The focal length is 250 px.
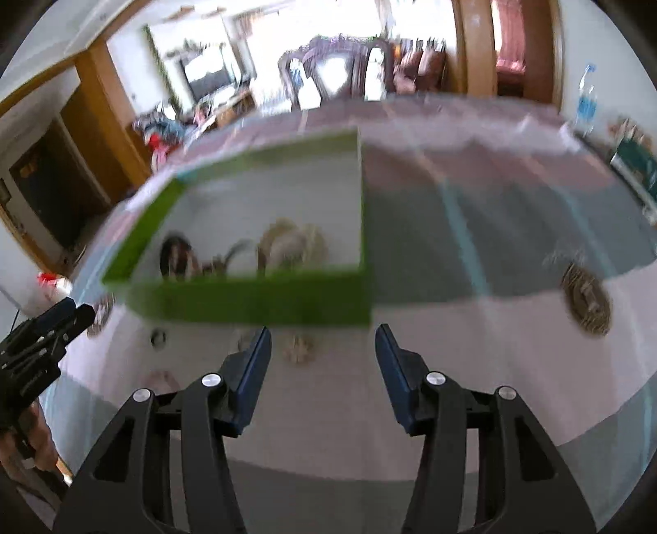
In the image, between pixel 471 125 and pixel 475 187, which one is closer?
pixel 475 187

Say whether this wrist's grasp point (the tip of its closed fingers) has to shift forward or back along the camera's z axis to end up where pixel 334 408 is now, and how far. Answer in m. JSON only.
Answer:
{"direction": "forward", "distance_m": 0.027}

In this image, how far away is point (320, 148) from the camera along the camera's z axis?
278 mm

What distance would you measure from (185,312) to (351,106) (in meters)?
0.595

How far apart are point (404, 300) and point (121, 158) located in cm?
365.6

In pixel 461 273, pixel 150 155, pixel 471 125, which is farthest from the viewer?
pixel 150 155

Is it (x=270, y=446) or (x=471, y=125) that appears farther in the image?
(x=471, y=125)

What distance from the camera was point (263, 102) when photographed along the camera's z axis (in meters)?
3.936

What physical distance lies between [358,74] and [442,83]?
1.797 meters

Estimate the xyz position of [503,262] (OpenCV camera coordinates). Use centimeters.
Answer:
(16.7, -0.4, 19.3)

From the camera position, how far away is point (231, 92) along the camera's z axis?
3.696 m

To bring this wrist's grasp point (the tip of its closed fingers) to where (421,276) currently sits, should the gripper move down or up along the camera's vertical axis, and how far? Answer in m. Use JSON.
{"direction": "up", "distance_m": 0.029}

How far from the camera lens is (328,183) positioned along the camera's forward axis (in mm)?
308

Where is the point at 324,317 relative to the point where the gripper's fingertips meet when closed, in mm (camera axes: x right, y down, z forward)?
(-2, -1, 47)

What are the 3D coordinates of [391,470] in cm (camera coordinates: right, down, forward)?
(4.3, 13.1, 11.9)

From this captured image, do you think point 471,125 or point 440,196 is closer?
point 440,196

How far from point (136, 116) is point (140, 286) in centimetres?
352.8

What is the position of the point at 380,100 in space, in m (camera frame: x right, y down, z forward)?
(0.148, -0.444, 0.555)

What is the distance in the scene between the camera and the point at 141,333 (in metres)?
0.232

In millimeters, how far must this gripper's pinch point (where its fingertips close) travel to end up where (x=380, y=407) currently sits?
72

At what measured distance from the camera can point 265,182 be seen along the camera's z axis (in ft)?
1.045

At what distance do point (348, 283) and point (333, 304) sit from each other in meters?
0.027

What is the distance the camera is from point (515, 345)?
0.483ft

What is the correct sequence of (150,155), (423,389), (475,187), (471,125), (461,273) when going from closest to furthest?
(423,389)
(461,273)
(475,187)
(471,125)
(150,155)

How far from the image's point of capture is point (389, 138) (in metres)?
0.384

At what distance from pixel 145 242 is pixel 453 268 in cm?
35.2

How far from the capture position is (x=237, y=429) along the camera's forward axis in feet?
0.203
